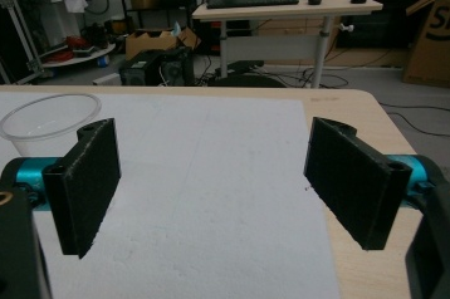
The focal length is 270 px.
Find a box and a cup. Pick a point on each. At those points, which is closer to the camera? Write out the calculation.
Box: at (143, 40), depth: about 251.0 cm
Cup: at (40, 126), depth: about 21.9 cm
Comparison: 21.9 < 251.0
Closer to the camera: cup
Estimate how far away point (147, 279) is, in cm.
18.7
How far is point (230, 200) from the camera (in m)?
0.242
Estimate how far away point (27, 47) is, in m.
2.208
